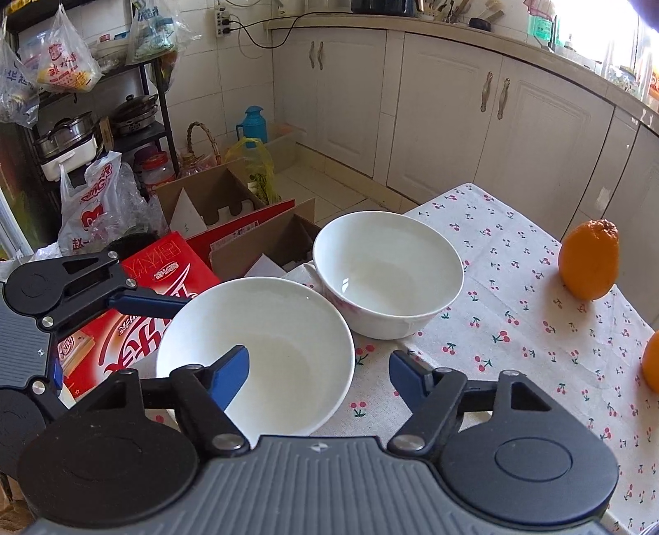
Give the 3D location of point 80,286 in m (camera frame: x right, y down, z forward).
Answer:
(-0.146, 0.002, 0.146)

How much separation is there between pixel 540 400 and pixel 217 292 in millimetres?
181

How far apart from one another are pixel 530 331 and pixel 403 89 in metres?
1.048

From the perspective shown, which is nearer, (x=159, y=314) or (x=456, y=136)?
(x=159, y=314)

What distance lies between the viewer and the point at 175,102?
121.0 centimetres

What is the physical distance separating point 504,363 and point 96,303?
0.295 m

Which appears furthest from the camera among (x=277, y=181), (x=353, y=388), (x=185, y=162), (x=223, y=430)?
(x=277, y=181)

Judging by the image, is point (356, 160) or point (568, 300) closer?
point (568, 300)

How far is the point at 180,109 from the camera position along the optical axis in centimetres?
124.7

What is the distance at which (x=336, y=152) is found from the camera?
1416mm

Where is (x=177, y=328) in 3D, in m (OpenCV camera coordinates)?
(-0.085, 0.027, 0.171)

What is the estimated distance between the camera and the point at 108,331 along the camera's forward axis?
0.383m

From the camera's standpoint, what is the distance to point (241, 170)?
36.89 inches

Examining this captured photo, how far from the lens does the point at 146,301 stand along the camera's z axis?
0.168 m

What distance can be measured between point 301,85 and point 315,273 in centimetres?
145.3

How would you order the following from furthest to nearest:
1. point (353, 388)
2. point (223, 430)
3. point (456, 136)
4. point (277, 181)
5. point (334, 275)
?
point (277, 181)
point (456, 136)
point (334, 275)
point (353, 388)
point (223, 430)

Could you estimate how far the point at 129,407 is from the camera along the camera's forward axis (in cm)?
6.2

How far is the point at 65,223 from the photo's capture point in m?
0.811

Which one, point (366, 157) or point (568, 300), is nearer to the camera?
point (568, 300)

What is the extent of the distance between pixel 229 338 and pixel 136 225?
0.888 meters

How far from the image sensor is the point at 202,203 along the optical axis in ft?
3.000

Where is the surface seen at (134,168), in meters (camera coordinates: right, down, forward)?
(-0.836, -0.519, 1.142)

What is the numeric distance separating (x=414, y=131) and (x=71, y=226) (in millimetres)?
1308
